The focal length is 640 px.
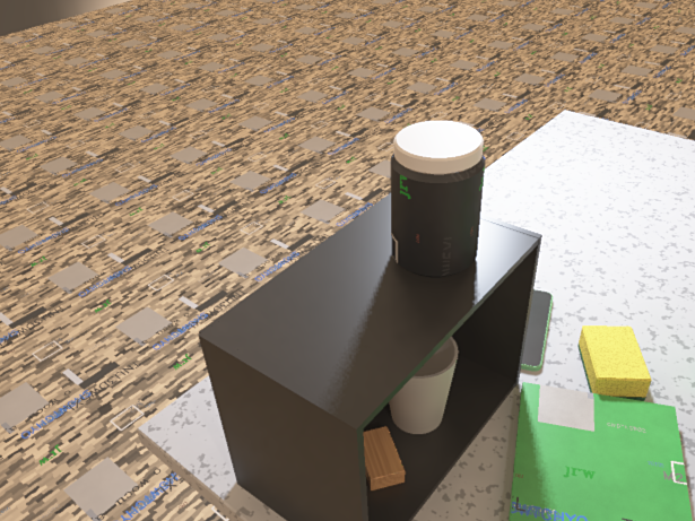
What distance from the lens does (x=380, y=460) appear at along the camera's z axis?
2.095ft

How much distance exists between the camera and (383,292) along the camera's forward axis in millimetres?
567

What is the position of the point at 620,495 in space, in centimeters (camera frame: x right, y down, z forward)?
(26.1, 22.4, 60.2)

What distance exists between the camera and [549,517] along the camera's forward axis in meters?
0.588

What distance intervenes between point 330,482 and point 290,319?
0.137m

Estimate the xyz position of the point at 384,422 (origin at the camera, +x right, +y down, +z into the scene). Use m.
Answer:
(0.041, 0.179, 0.702)

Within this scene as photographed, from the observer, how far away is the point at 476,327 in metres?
0.737

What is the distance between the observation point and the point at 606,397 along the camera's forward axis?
70.1 cm

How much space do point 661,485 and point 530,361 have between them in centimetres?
20.1

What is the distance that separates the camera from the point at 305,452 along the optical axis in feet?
1.689

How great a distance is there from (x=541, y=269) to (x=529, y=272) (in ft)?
0.946

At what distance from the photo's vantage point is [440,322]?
531 millimetres

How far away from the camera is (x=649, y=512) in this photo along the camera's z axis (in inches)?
23.09

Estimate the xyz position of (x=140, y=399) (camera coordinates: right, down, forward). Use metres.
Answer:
(-0.520, 0.350, 1.601)

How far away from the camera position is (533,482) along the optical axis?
61.9cm

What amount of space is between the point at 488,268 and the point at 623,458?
9.70 inches

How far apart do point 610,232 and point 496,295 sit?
0.393 meters

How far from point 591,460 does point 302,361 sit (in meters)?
0.334
